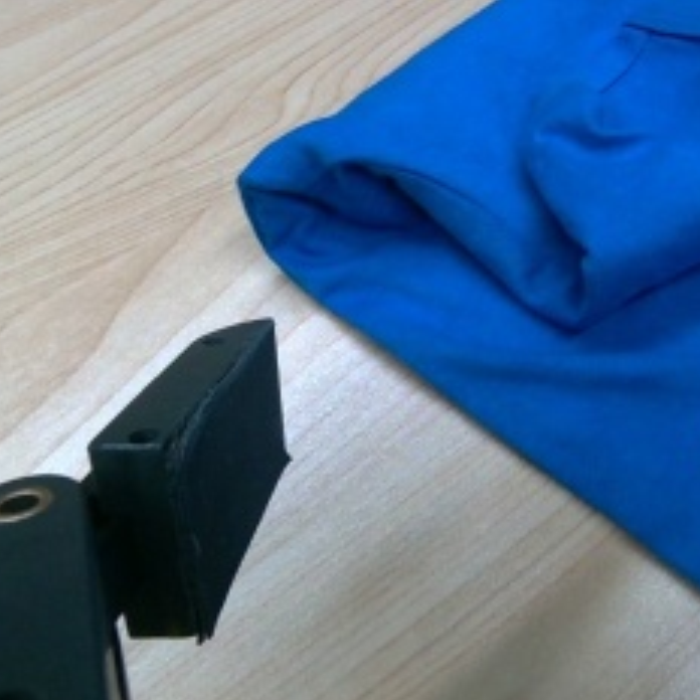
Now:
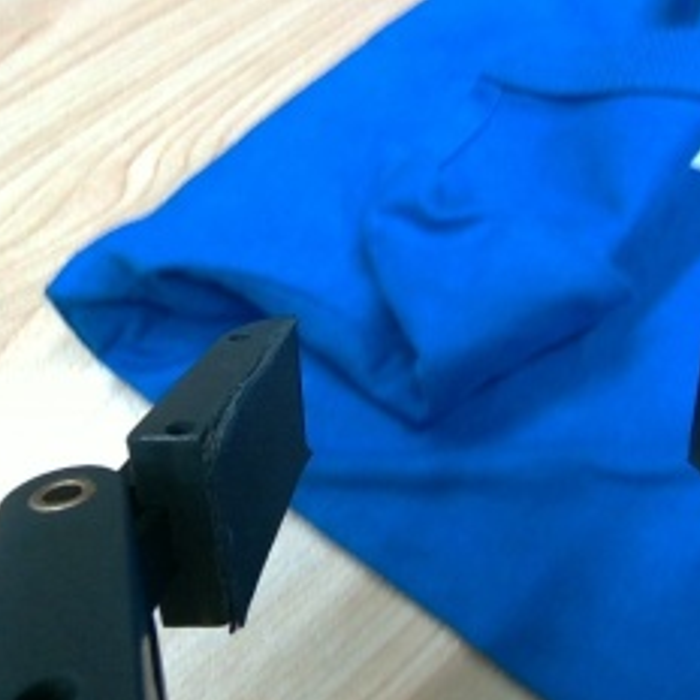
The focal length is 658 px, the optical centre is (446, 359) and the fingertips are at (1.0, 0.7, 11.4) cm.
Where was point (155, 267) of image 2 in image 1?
[342, 158]
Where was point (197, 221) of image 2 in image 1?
[379, 122]
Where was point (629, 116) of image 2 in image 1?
out of view
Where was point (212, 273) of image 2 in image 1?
[392, 168]
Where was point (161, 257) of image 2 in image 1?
[348, 150]
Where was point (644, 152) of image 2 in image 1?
out of view
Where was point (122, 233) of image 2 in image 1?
[310, 128]
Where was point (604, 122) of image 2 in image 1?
out of view
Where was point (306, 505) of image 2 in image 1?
[464, 395]
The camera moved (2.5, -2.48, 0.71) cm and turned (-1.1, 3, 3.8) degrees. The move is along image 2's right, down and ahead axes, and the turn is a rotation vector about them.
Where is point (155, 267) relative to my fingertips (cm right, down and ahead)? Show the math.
In image 1: (342, 158)
Lens distortion: small
Corrected for the turn = (342, 158) rotated by (1.1, -3, -3.8) degrees = (292, 151)
Shift in x = 292 - 155 = 137 px
Pixels from centre = 292 - 446 = -154 px
Depth = (focal length × move right - pixels from centre × move ahead) / shift = (658 × 2.5 - (-154) × 0.71) / 137 = (1645 - (-109.34)) / 137 = 1754.34 / 137 = 12.8 cm
Right of the camera = (x - centre x) × depth / focal length = (155 - 446) × 12.8 / 658 = -5.7 cm
Down from the camera = (y - centre y) × depth / focal length = (267 - 359) × 12.8 / 658 = -1.8 cm
Offset = (right, down, depth) - fingertips = (-5.7, -1.8, 12.8) - (1.0, 0.7, 11.4) = (-6.7, -2.5, 1.4) cm
Between the fingers? no
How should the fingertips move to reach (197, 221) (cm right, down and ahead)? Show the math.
In image 1: (379, 122)
Lens distortion: small
Corrected for the turn = (379, 122) rotated by (1.1, -3, -3.8) degrees = (327, 112)
Shift in x = 327 - 197 = 130 px
Pixels from centre = 327 - 446 = -119 px
Depth = (focal length × move right - pixels from centre × move ahead) / shift = (658 × 2.5 - (-119) × 0.71) / 130 = (1645 - (-84.49)) / 130 = 1729.49 / 130 = 13.3 cm
Right of the camera = (x - centre x) × depth / focal length = (197 - 446) × 13.3 / 658 = -5.0 cm
Down from the camera = (y - centre y) × depth / focal length = (221 - 359) × 13.3 / 658 = -2.8 cm
Offset = (right, down, depth) - fingertips = (-5.0, -2.8, 13.3) - (1.0, 0.7, 11.4) = (-6.0, -3.5, 1.9) cm
Between the fingers? no
